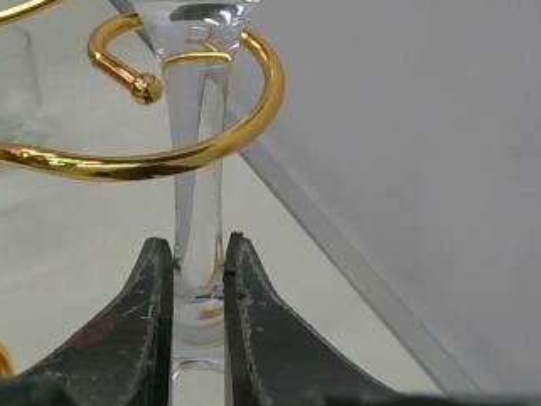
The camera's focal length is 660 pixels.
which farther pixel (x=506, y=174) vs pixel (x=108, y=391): pixel (x=506, y=174)
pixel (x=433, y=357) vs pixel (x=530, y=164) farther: pixel (x=433, y=357)
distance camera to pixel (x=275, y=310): 10.2 centimetres
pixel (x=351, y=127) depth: 53.4 centimetres
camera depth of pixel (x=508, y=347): 45.8 centimetres
